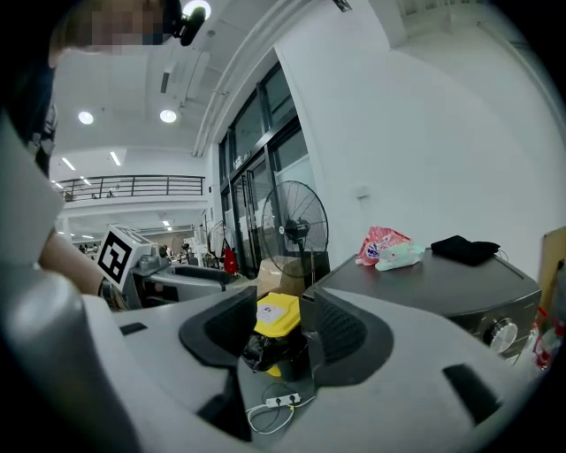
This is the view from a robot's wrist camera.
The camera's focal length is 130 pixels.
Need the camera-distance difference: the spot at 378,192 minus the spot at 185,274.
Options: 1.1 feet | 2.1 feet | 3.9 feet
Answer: 2.1 feet
